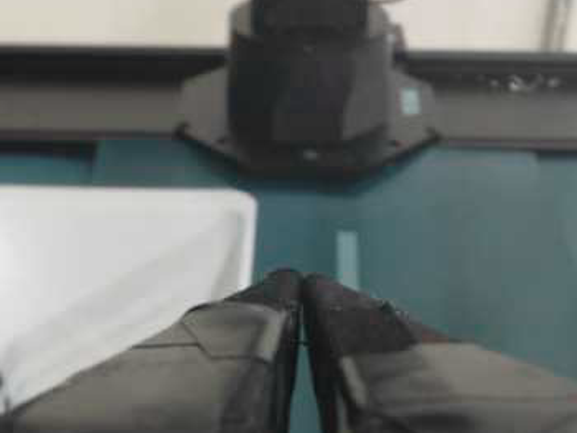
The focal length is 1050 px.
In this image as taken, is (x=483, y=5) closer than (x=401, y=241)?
No

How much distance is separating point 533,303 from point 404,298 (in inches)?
3.04

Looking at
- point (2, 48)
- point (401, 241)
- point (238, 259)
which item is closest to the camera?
point (238, 259)

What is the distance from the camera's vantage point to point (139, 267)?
0.527 m

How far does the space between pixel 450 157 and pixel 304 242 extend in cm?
16.4

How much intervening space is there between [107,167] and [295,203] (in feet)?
0.451

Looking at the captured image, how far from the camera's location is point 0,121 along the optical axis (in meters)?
0.830

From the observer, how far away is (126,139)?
0.781 m

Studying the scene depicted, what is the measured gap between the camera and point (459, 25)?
142.0 cm

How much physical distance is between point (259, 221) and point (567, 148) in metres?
0.246

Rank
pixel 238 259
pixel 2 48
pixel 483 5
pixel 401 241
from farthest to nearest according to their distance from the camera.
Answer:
pixel 483 5 → pixel 2 48 → pixel 401 241 → pixel 238 259

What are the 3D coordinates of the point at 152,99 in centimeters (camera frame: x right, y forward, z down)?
(-11.1, 86.2, -9.5)

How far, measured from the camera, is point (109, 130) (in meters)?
0.797

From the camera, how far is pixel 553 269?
657 mm

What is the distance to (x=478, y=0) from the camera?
55.18 inches

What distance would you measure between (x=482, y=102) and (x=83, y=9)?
743 mm

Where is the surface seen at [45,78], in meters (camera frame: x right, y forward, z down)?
(-0.206, 0.900, -0.118)

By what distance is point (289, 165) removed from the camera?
0.728m

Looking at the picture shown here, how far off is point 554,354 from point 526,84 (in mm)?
352

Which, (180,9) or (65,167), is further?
(180,9)

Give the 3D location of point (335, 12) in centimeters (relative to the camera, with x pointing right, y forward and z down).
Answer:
(3.3, 72.9, -14.2)

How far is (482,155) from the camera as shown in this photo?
30.91 inches

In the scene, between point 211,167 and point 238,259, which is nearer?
point 238,259
